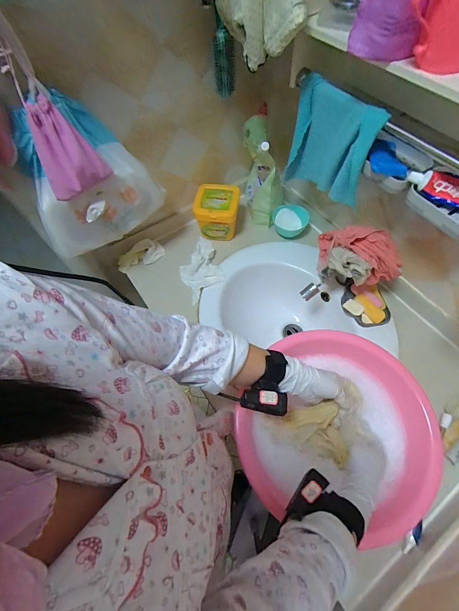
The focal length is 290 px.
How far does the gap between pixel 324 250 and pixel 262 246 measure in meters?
0.19

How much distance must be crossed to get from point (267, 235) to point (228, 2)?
0.51 m

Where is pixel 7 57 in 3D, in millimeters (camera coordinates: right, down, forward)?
(-301, -337, 398)

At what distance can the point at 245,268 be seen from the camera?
81.9 cm

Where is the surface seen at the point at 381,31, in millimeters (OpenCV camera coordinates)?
(196, -352, 377)

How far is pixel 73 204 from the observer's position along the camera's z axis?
0.57 m

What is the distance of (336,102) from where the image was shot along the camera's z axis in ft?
1.69

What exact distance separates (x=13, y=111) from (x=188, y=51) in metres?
0.34

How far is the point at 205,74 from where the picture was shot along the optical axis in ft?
2.04

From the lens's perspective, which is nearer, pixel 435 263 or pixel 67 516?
pixel 67 516

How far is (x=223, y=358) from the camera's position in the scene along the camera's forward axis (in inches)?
16.67

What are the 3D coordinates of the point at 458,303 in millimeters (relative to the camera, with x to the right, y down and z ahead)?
(501, -4, 644)

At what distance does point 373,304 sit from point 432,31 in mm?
483

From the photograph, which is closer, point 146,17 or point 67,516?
point 67,516

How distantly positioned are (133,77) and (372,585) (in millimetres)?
981

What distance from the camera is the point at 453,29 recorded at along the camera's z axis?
1.140 feet

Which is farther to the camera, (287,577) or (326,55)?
(326,55)

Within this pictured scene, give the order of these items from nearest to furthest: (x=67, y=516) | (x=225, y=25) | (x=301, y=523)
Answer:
(x=67, y=516) < (x=301, y=523) < (x=225, y=25)

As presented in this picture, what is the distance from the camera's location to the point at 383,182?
50.7 cm

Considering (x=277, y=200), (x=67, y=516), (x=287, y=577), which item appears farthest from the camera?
(x=277, y=200)

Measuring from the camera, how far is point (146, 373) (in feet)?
1.02

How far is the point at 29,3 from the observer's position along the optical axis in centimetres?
39.2

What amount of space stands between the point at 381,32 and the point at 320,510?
63.1 cm
